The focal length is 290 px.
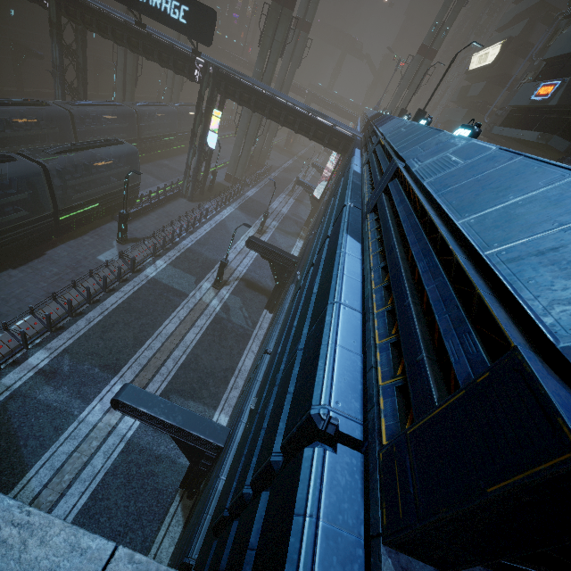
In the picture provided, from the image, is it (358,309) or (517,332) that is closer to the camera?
(517,332)

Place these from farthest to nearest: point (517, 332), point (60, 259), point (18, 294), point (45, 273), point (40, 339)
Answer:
point (60, 259) → point (45, 273) → point (18, 294) → point (40, 339) → point (517, 332)

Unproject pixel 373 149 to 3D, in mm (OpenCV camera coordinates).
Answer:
(3295, -5101, 10703)

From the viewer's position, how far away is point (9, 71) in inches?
1312

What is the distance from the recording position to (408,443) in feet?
5.64

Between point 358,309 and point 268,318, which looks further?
point 268,318

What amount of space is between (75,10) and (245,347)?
29.6 m

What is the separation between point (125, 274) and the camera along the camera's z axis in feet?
60.5

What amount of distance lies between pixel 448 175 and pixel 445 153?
3.76ft

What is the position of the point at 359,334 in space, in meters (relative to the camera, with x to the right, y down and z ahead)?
(0.84, 0.55, 3.21)

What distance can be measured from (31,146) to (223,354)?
2164 centimetres

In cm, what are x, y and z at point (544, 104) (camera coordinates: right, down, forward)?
(1617, -1127, 1781)

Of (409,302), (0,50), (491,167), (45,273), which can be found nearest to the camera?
(409,302)

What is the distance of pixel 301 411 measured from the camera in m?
2.57

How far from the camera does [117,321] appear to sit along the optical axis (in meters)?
15.8

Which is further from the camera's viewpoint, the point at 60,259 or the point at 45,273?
the point at 60,259

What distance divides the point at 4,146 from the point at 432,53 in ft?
145

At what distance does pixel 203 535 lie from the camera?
19.7ft

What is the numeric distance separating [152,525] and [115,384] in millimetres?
5934

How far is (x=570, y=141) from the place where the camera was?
16.0 metres

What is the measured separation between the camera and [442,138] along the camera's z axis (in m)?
5.77

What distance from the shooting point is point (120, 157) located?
21.9 m

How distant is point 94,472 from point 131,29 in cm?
2955
